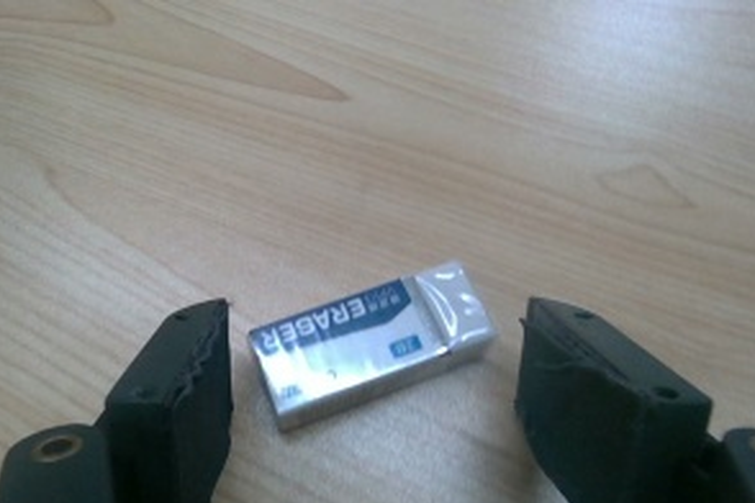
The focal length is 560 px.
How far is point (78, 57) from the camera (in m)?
0.149
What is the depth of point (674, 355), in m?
0.111
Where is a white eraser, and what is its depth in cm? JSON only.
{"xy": [368, 340], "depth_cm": 10.4}
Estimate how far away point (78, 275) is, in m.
0.121
